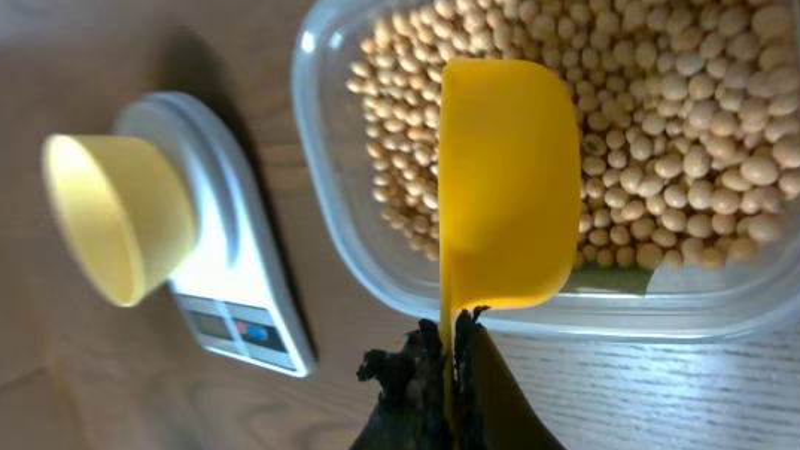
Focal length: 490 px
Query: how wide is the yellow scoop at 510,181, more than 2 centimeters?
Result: Yes.
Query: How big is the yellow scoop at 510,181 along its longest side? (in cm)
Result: 5.8 centimeters.
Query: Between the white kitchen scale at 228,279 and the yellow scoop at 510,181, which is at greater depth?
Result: The white kitchen scale.
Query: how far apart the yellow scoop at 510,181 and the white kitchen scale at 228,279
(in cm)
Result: 30.6 centimeters.
